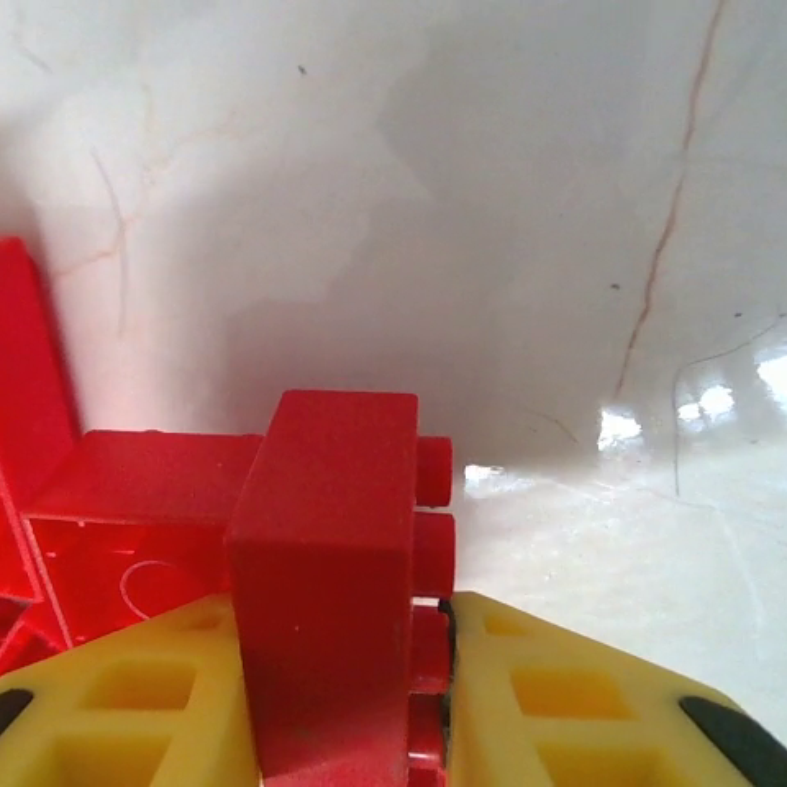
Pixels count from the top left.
Prompt: distance left right from fingers to the red lego at pixel (323, 523)?
Response: Best guess: 0.3 cm to the left.

Prompt: How much up or down, in end-effector terms, separates the jaws' aim from the red lego at pixel (323, 523)?
Response: I'd say 3.1 cm up.

